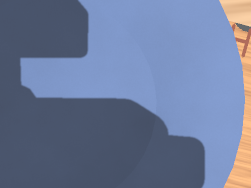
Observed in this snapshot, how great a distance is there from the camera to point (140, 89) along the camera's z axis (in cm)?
18.0

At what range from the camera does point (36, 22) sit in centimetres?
17.2

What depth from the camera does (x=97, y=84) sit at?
177 mm

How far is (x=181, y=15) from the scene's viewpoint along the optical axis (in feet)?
0.563

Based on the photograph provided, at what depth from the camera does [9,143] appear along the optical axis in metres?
0.172

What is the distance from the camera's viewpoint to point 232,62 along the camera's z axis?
0.564 feet
